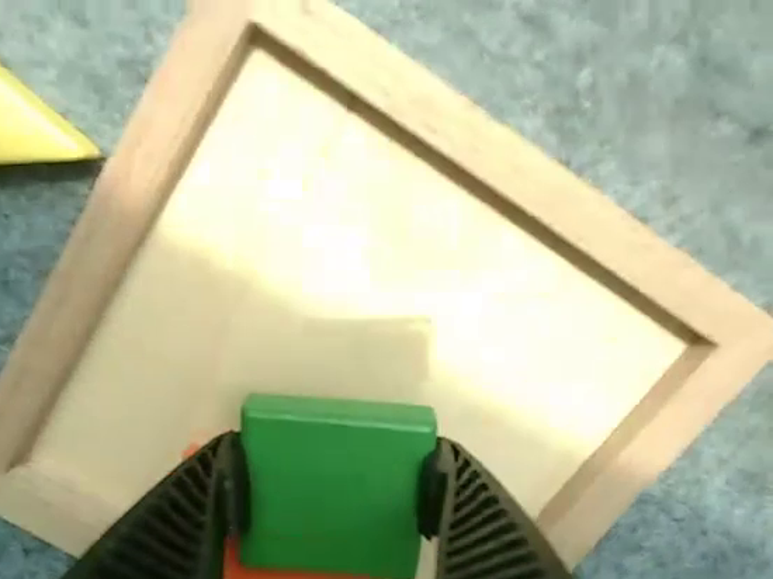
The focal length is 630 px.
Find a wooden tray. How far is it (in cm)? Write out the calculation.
Location: (311, 221)
Edges: (81, 215), (626, 508)
Size in the image = sqrt((626 - 81)**2 + (508 - 215)**2) = 619 px
True size ~ 12.1 cm
Depth = focal length * true size / size in the image = 630 * 12.1 / 619 = 12.3 cm
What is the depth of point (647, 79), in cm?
11.4
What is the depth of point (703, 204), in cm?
12.0
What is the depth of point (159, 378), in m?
0.13
